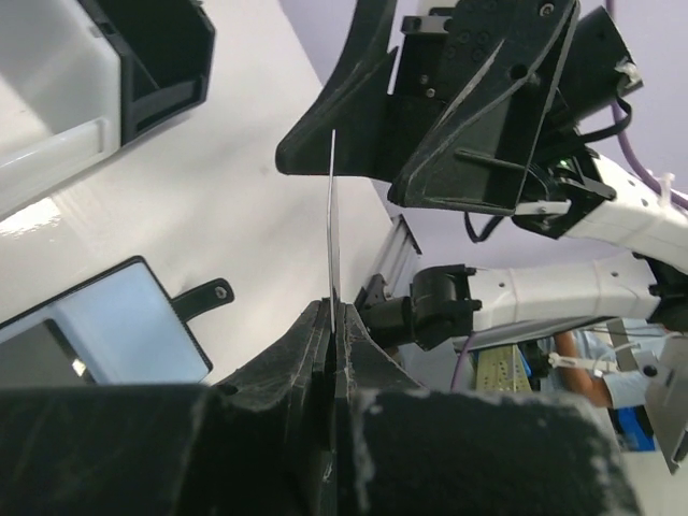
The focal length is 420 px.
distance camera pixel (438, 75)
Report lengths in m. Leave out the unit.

0.226

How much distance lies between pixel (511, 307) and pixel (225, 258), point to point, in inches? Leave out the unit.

12.3

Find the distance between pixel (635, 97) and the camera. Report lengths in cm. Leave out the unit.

59.6

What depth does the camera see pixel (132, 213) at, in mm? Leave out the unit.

315

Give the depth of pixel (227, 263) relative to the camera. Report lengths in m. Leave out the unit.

0.384

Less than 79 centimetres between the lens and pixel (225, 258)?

Yes.

